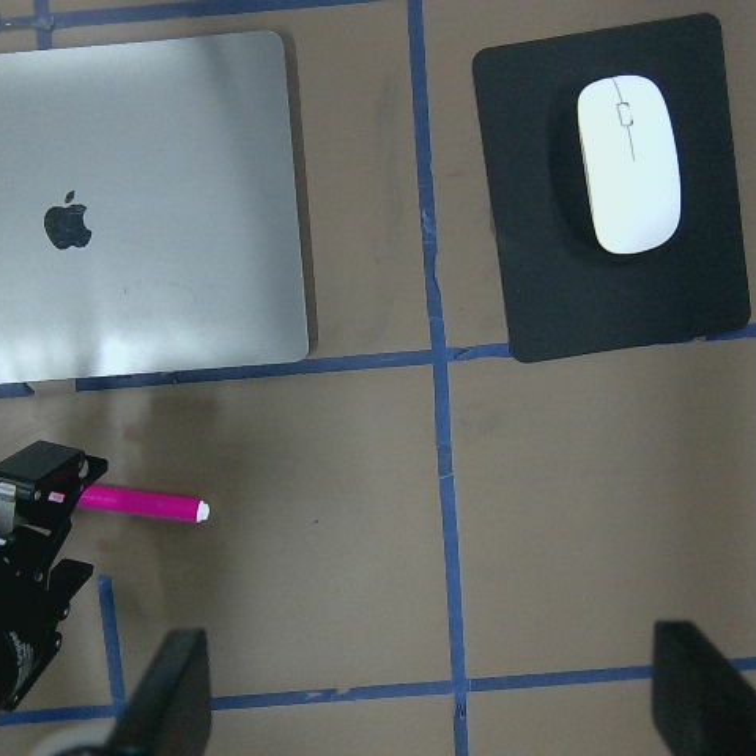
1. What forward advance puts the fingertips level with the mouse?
Approx. 0.318 m.
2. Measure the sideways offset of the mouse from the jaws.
0.148 m right.
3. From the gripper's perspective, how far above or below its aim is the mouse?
0.189 m up.
